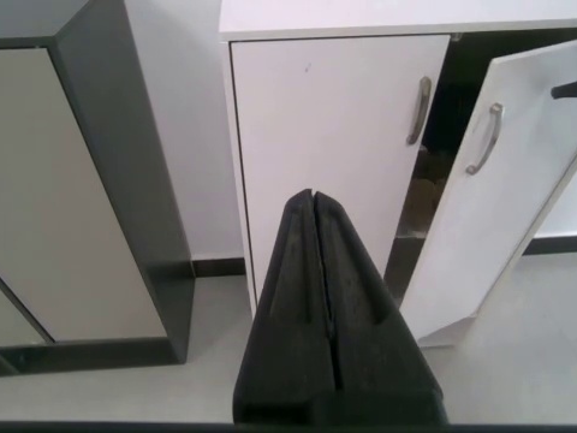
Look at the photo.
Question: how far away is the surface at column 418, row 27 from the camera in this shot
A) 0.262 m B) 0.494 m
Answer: B

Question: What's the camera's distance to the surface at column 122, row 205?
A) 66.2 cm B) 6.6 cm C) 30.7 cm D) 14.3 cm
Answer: A

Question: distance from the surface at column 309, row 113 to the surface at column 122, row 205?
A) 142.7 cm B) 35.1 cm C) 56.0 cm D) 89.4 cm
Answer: B

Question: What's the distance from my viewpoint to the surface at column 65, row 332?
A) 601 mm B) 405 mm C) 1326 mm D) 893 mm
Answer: D

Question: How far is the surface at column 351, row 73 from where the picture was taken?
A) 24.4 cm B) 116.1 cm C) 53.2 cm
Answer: C

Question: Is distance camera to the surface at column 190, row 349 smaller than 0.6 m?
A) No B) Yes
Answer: A

